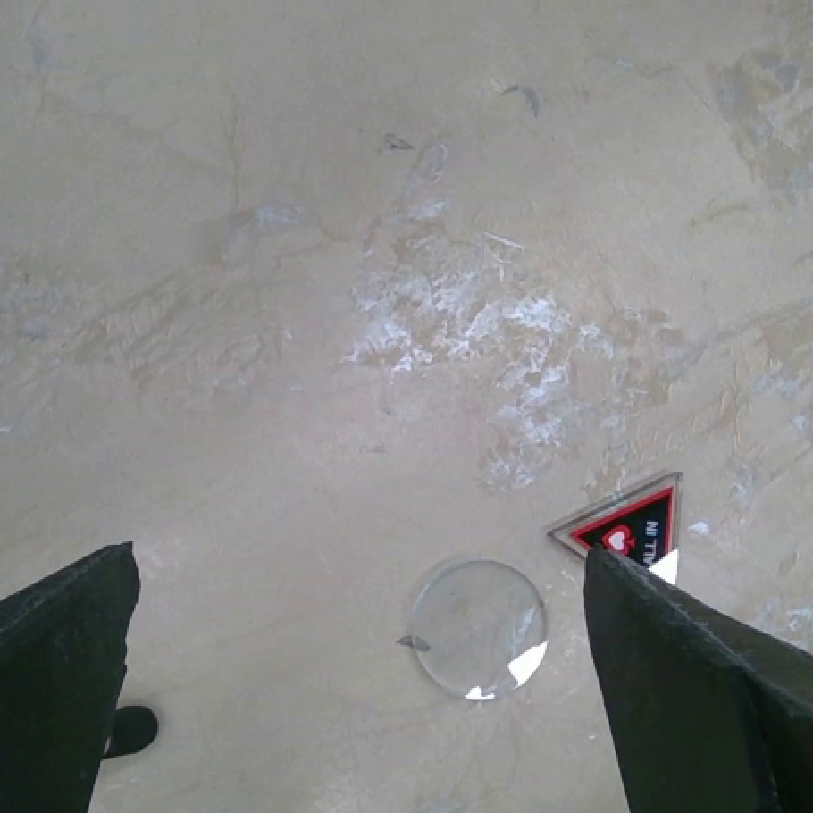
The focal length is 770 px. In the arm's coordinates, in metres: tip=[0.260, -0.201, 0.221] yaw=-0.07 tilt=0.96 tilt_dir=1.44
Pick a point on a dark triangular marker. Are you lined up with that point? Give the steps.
Dark triangular marker: at (628, 522)
Going straight down, the gripper lands at: (338, 540)
Error right in the picture ≈ 0.137 m
Error up in the picture ≈ 0.010 m
Picture right, in the arm's axes = (cos(yaw), sin(yaw)) = (cos(-0.07), sin(-0.07)) = (0.998, -0.070)
Picture up, in the arm's axes = (-sin(yaw), cos(yaw)) = (0.070, 0.998)
Move = error right × picture right + error up × picture up = 0.137 × (0.998, -0.070) + 0.010 × (0.070, 0.998) = (0.137, 0.000) m
Target = tip + move = (0.260, -0.201) + (0.137, 0.000) = (0.397, -0.201) m
Length of the move = √(0.137² + 0.000²) = 0.137 m
Lined up (within 0.02 m)? 0.137 ≥ 0.02, so no
